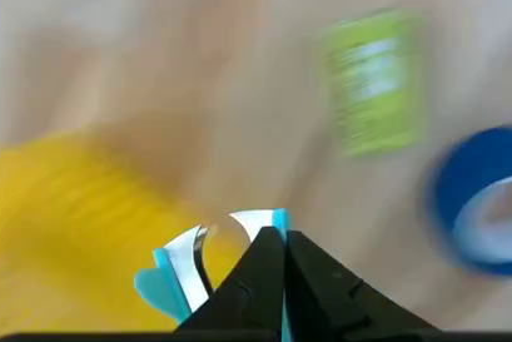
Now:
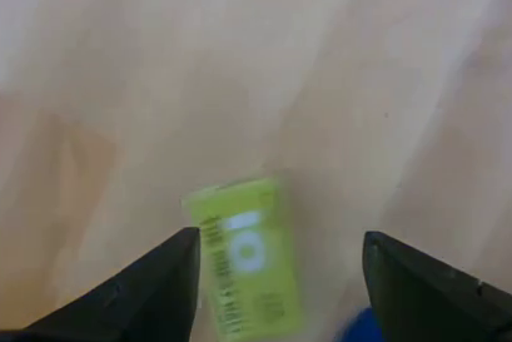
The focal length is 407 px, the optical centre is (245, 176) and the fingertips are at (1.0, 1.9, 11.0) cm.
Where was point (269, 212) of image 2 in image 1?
[400, 40]
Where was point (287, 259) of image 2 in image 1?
[413, 82]
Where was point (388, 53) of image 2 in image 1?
out of view
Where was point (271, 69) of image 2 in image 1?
out of view
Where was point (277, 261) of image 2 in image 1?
[402, 83]
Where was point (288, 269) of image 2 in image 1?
[413, 91]
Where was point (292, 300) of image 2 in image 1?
[410, 117]
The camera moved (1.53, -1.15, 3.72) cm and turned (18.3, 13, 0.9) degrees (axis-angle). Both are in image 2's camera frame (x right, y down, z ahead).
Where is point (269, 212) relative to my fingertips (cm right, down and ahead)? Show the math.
In image 1: (400, 40)
Lens distortion: small
Without the rotation = (400, 40) rotated by (-18.3, -13, -0.9) degrees = (295, 177)
Shift in y = 177 - 212 = -35 px
Pixels from centre = 177 - 176 = 1 px
Depth = (focal length * move down - pixels from centre * move ahead) / shift = (407 * (-1.15) - 1 * 3.72) / (-35) = (-468.05 - 3.72) / (-35) = -471.77 / (-35) = 13.5 cm
Right of the camera = (x - centre x) * depth / focal length = (269 - 245) * 13.5 / 407 = 0.8 cm
Down from the camera = (y - centre y) * depth / focal length = (212 - 176) * 13.5 / 407 = 1.2 cm
From the fingertips = (right, down, depth) - fingertips = (0.8, 1.2, 13.5) - (1.0, 1.9, 11.0) = (-0.2, -0.7, 2.5) cm
Would the fingertips close on that exact spot? no
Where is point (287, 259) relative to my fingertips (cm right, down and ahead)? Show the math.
In image 1: (413, 82)
Lens distortion: small
Without the rotation = (413, 82) rotated by (-18.3, -13, -0.9) degrees = (309, 214)
Shift in y = 214 - 259 = -45 px
Pixels from centre = 214 - 176 = 38 px
Depth = (focal length * move down - pixels from centre * move ahead) / shift = (407 * (-1.15) - 38 * 3.72) / (-45) = (-468.05 - 141.36) / (-45) = -609.41 / (-45) = 13.5 cm
Right of the camera = (x - centre x) * depth / focal length = (287 - 245) * 13.5 / 407 = 1.4 cm
Down from the camera = (y - centre y) * depth / focal length = (259 - 176) * 13.5 / 407 = 2.8 cm
From the fingertips = (right, down, depth) - fingertips = (1.4, 2.8, 13.5) - (1.0, 1.9, 11.0) = (0.4, 0.9, 2.5) cm
Would the fingertips close on that exact spot? no
